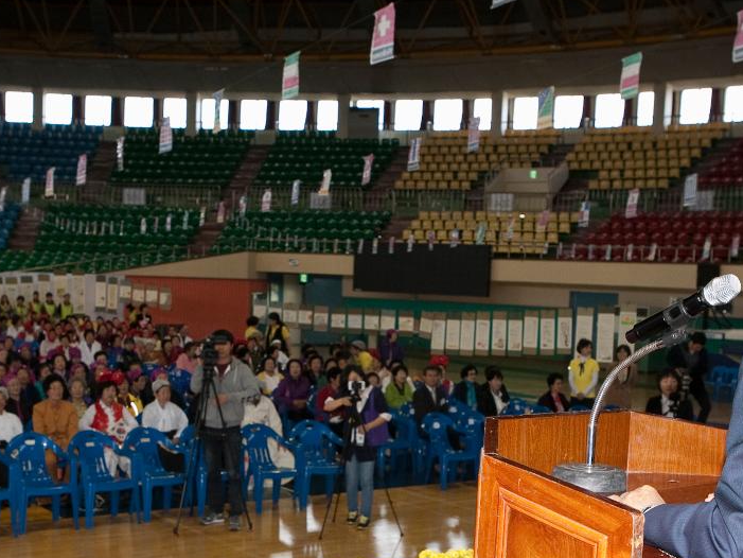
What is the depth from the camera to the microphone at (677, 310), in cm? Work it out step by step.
Edges: (629, 343), (739, 279)
Actual size across the line of sight ≈ 24.6 cm
Size in pixels = √((739 - 629)² + (343 - 279)²) = 127 px
Focal length ≈ 1110 px
Distance = focal length · actual size / size in pixels = 1110 · 24.6 / 127 = 215.0 cm
